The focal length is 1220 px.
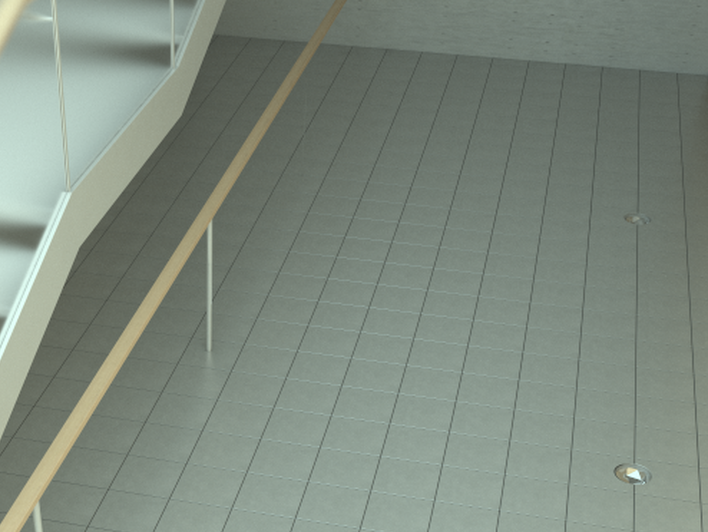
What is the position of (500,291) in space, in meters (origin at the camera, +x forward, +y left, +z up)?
(8.26, -0.93, -0.19)

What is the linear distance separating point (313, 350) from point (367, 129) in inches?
142

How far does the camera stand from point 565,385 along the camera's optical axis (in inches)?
286

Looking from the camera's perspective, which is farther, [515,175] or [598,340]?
[515,175]

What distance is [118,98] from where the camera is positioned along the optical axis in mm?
5636

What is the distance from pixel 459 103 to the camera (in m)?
11.3

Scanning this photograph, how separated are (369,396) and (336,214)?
7.97 ft

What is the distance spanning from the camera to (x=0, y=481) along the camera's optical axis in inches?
238

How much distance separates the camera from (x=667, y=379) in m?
7.38

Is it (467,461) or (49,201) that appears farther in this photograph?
(467,461)

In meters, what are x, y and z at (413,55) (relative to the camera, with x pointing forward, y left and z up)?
(12.42, -0.50, 1.81)

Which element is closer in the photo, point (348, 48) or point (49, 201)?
point (49, 201)

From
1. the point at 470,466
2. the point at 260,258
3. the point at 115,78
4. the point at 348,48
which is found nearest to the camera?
the point at 115,78

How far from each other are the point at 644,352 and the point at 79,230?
3807 millimetres

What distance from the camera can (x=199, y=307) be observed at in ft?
25.7

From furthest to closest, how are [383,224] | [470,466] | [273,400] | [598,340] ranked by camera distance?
[383,224] → [598,340] → [273,400] → [470,466]

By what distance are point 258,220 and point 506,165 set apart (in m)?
2.16

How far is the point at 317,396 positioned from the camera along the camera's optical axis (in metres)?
6.98

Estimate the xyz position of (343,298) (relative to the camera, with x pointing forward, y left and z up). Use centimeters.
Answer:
(805, 7, -21)

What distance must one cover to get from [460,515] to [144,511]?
1.57 metres

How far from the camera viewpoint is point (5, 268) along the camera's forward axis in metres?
4.48

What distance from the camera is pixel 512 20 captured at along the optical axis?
40.3 feet

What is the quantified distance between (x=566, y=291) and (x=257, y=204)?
7.71 ft
